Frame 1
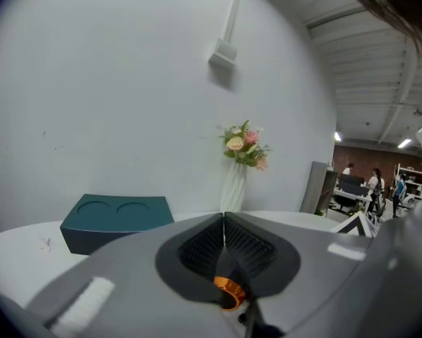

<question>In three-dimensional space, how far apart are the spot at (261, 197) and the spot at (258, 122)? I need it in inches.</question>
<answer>My estimate is 14.0 in.</answer>
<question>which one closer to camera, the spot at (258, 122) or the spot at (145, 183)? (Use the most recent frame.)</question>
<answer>The spot at (145, 183), I think.</answer>
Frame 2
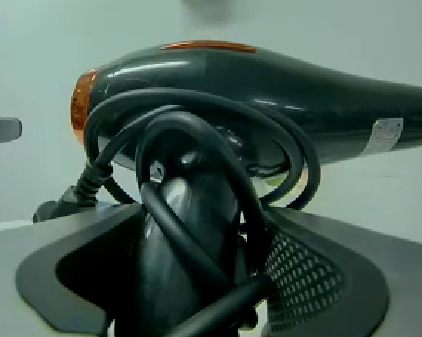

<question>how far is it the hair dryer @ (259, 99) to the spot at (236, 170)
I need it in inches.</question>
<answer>It's about 1.4 in.</answer>
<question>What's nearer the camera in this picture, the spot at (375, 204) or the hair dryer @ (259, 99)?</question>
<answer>It's the hair dryer @ (259, 99).</answer>
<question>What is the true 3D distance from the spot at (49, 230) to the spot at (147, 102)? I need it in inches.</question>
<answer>Around 2.7 in, point to point.</answer>
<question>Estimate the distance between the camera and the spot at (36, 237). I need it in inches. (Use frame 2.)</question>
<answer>Maybe 2.8 in.</answer>
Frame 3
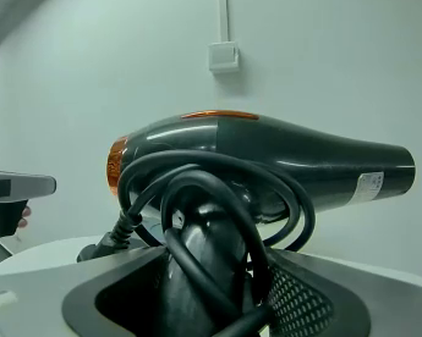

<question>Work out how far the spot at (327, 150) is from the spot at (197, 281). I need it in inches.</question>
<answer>Roughly 4.3 in.</answer>
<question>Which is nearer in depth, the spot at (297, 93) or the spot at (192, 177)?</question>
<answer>Closer: the spot at (192, 177)</answer>
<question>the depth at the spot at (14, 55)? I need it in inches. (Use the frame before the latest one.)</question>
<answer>The depth is 24.4 in.</answer>
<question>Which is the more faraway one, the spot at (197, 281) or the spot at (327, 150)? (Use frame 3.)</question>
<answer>The spot at (327, 150) is the farther one.</answer>
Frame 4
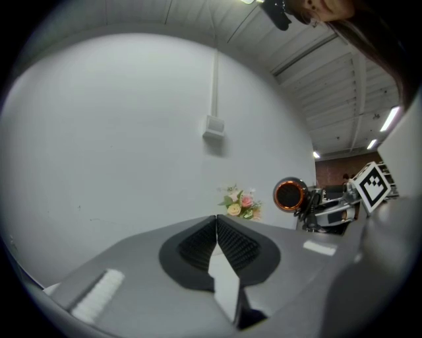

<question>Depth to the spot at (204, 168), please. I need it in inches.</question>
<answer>Close to 15.5 in.</answer>
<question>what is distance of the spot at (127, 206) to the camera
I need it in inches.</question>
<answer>Close to 10.3 in.</answer>
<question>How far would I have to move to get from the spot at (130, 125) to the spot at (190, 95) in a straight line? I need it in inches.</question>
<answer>It comes to 11.3 in.</answer>
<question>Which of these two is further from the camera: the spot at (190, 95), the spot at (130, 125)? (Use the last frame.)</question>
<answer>The spot at (190, 95), by depth.</answer>
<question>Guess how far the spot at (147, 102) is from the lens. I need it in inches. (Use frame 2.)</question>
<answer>Looks like 3.9 in.</answer>
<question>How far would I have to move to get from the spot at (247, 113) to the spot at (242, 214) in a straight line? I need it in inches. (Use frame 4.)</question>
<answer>About 21.8 in.</answer>
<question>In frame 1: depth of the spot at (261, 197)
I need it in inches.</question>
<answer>About 21.8 in from the camera.</answer>
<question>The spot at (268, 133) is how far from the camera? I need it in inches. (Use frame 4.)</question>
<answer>23.9 in, roughly.</answer>
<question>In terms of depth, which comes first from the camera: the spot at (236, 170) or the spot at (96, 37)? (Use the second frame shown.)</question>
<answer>It looks like the spot at (236, 170) is nearer.</answer>
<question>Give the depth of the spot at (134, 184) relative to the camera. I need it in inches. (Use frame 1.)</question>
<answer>Estimated at 12.2 in.</answer>
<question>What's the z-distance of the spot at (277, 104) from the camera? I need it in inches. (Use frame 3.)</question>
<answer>Roughly 18.9 in.</answer>
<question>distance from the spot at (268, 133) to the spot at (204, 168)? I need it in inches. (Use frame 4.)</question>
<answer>It comes to 20.7 in.</answer>
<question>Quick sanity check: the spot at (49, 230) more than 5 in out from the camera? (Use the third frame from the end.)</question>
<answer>no</answer>
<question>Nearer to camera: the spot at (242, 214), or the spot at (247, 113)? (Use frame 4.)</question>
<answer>The spot at (242, 214), I think.</answer>
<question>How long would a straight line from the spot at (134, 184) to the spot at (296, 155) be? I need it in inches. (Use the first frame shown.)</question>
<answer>I get 32.3 in.</answer>
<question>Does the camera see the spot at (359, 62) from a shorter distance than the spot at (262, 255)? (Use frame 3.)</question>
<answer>no</answer>
